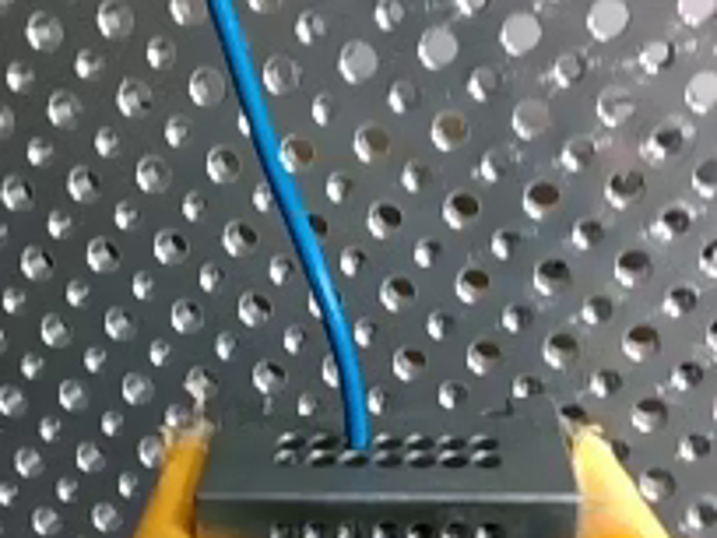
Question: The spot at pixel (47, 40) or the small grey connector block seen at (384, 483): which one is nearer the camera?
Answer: The small grey connector block seen at (384, 483)

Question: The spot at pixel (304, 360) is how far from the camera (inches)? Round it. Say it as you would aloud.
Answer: Eleven inches

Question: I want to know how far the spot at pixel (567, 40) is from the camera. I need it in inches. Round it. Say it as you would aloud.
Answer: Ten inches

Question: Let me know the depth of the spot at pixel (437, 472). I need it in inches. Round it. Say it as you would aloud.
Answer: Four inches

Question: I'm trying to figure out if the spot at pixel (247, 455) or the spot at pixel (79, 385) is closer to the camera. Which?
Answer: The spot at pixel (247, 455)

